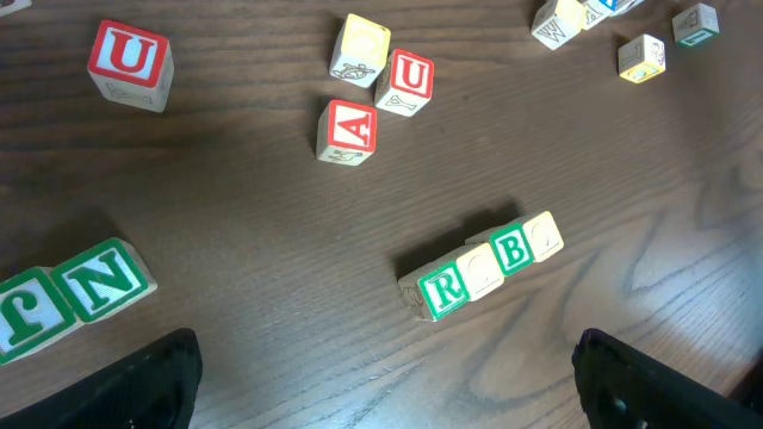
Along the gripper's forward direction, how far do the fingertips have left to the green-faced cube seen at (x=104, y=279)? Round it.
7 cm
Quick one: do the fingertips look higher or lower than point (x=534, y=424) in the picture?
Higher
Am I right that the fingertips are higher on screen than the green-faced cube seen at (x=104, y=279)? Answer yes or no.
No
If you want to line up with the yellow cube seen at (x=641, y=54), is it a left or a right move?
Right
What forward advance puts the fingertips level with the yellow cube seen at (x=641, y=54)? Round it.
33 cm
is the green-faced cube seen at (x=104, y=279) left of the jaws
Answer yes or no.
Yes
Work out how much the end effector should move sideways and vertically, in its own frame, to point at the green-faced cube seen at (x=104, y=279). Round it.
Left 13 cm, then down 3 cm
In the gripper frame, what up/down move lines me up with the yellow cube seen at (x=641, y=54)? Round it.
Up 5 cm
